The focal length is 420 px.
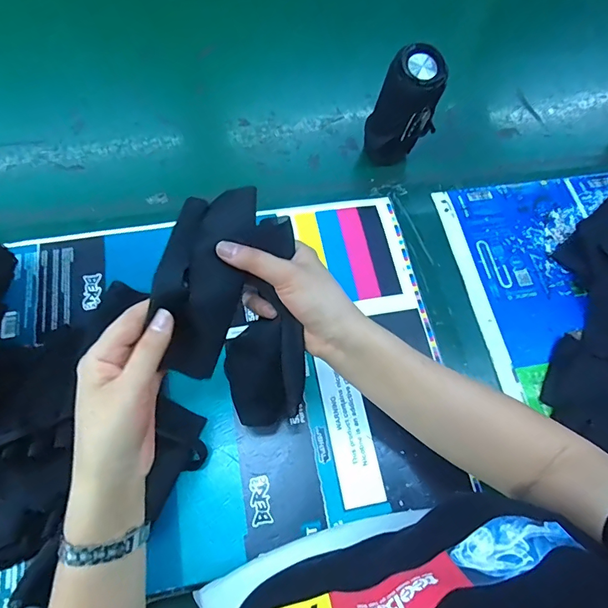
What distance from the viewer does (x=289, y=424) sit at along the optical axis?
43.0 centimetres

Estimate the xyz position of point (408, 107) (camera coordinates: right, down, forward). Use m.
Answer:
(0.116, -0.219, 0.469)

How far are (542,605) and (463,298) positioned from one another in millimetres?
345

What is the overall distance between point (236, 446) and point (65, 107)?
0.52 m

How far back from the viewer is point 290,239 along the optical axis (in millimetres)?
354

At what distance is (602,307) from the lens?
1.582 ft

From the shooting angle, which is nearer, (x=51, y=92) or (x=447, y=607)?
(x=447, y=607)

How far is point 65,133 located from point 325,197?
35.5 cm

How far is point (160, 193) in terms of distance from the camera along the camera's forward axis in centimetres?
53.3

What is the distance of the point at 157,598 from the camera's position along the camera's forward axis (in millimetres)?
361

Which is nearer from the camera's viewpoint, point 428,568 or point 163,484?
point 428,568

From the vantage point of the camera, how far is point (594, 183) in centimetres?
57.2

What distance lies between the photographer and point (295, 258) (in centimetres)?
35.4

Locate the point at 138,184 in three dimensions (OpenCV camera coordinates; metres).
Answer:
(-0.211, -0.153, 0.538)

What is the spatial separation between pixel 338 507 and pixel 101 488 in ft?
0.71

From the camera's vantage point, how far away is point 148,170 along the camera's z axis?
0.54 meters

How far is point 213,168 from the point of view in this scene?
553mm

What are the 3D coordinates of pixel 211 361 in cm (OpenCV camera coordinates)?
(-7.6, 4.8, 34.5)

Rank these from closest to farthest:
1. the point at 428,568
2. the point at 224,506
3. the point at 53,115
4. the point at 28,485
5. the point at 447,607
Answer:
the point at 447,607
the point at 428,568
the point at 28,485
the point at 224,506
the point at 53,115

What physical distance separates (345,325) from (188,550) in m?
0.25

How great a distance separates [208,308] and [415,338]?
24.4 centimetres

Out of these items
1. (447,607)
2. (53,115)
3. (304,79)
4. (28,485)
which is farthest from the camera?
(304,79)

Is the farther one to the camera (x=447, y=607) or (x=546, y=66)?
(x=546, y=66)
